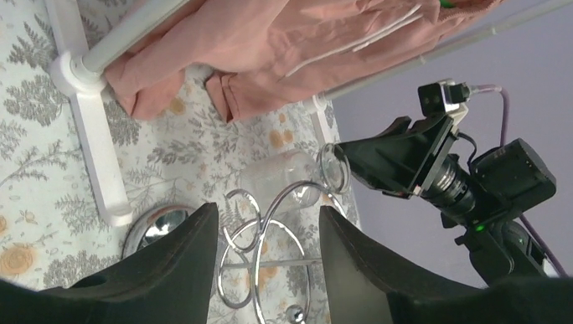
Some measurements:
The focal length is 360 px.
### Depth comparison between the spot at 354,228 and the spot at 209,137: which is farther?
the spot at 209,137

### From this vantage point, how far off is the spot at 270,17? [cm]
~31.5 centimetres

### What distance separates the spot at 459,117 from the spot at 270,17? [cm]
~25.8 centimetres

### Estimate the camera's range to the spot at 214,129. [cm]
~58.2 centimetres

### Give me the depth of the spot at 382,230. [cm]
~92.3 centimetres

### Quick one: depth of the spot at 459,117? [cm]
~43.1 centimetres

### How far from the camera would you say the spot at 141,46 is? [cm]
~37.8 centimetres

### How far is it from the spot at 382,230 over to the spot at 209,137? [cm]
~55.0 centimetres

